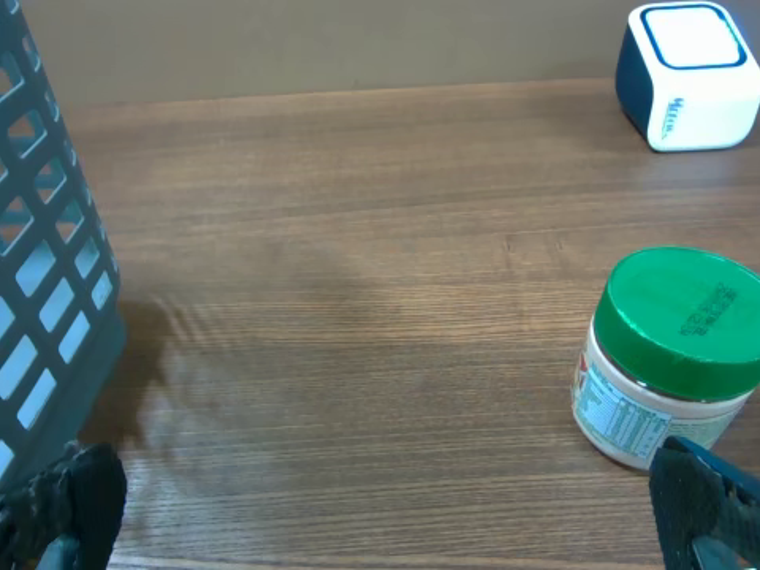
- distance from fingertips to the basket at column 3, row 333: 191 mm
